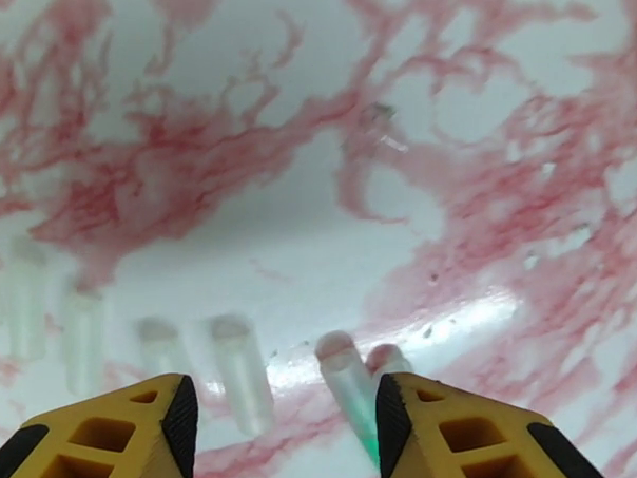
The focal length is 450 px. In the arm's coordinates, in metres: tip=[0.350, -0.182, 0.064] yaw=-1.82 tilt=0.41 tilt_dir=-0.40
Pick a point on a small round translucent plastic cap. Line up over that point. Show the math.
Small round translucent plastic cap: at (238, 359)
Going straight down, the gripper lands at: (282, 303)
Gap right in the image ~ -0.016 m
Gap up in the image ~ -0.023 m
Image right, in the arm's axes = (cos(yaw), sin(yaw)) = (cos(-1.82), sin(-1.82)) = (-0.247, -0.969)
Image up, in the arm's axes = (-sin(yaw), cos(yaw)) = (0.969, -0.247)
Move = gap right * image right + gap up * image up = -0.016 * (-0.247, -0.969) + (-0.023) * (0.969, -0.247) = (-0.018, 0.021) m
Goal = tip + move = (0.350, -0.182) + (-0.018, 0.021) = (0.332, -0.161) m
Length of the move = sqrt((-0.018)**2 + 0.021**2) = 0.028 m
Lined up before moving (within 0.02 m)? 0.028 >= 0.02, so no
